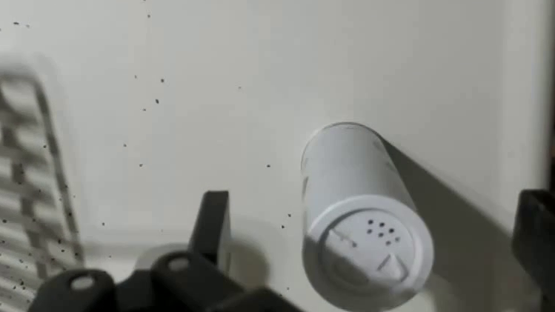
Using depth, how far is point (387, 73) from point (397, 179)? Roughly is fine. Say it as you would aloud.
seven centimetres
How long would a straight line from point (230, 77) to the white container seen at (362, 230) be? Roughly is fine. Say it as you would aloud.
eleven centimetres
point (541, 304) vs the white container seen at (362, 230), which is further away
point (541, 304)
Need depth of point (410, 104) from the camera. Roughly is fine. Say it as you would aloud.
twenty-five centimetres
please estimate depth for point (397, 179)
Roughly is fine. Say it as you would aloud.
nineteen centimetres
